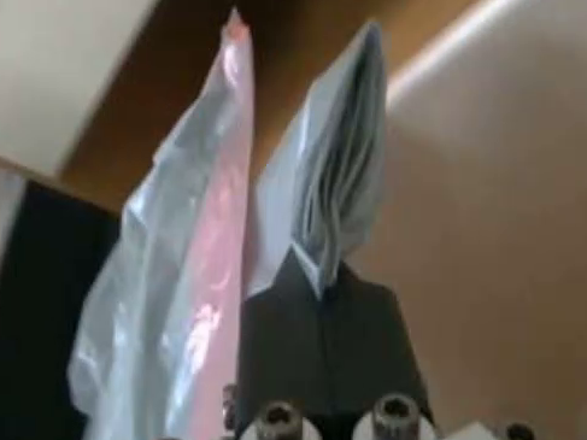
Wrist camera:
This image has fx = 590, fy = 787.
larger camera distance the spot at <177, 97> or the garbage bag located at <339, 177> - The spot at <177, 97>.
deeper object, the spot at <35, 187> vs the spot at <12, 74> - The spot at <35, 187>.
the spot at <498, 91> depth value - 6.8 inches.
